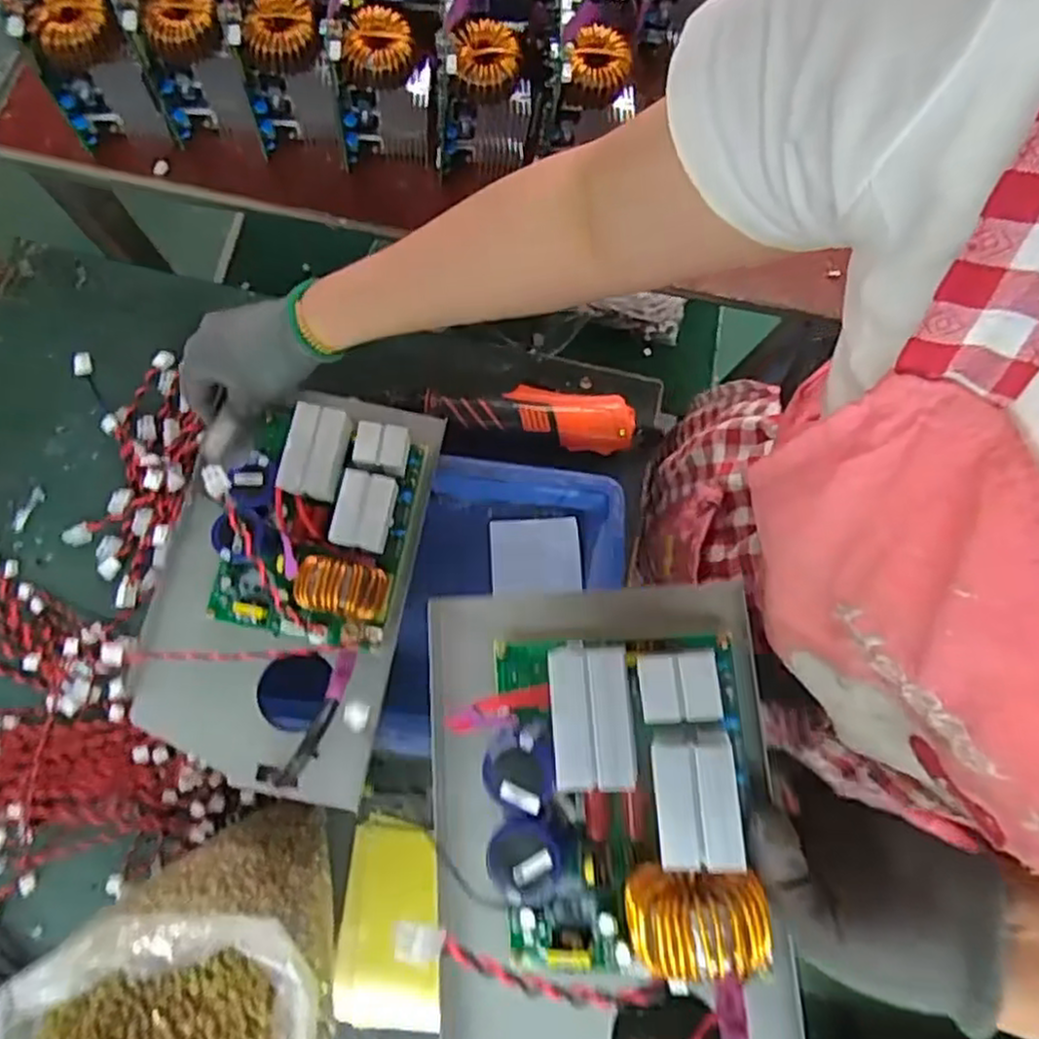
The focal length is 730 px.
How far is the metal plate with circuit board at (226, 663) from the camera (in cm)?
48.4
